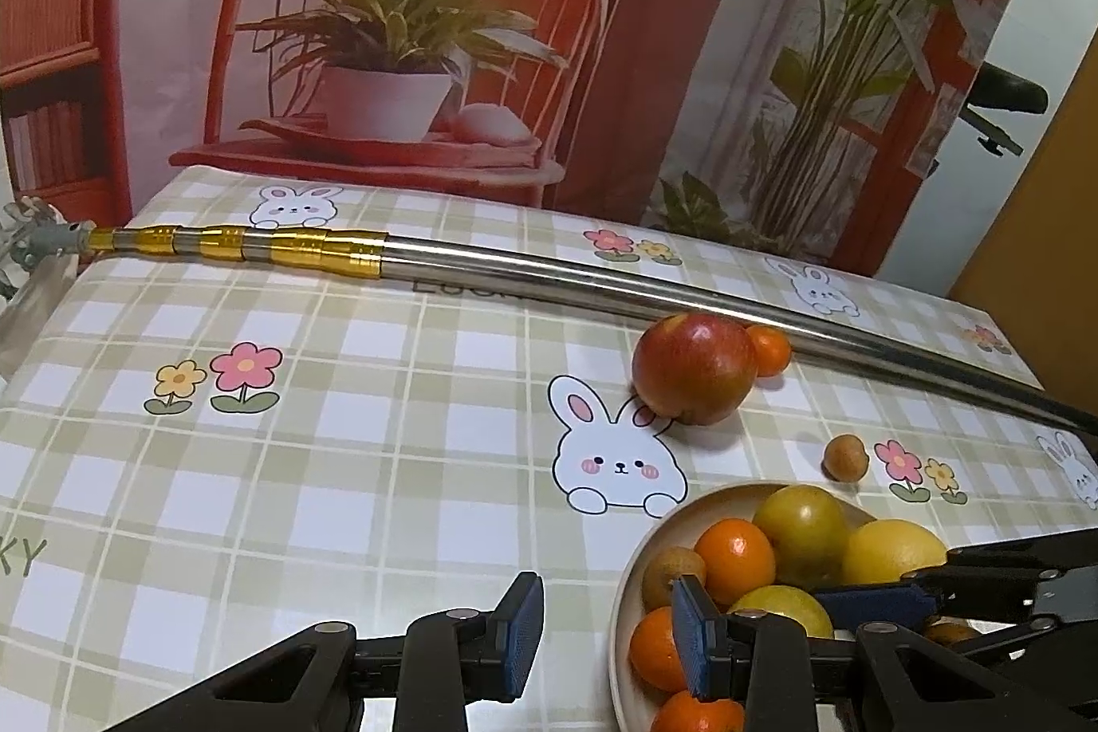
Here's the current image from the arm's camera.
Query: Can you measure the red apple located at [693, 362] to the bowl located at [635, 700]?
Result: 6.8 in
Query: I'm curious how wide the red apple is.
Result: 2.7 in
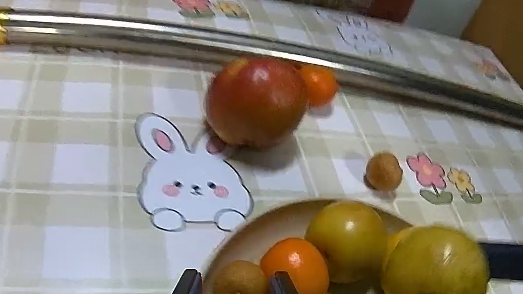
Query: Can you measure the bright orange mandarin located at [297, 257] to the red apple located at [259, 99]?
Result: 4.2 in
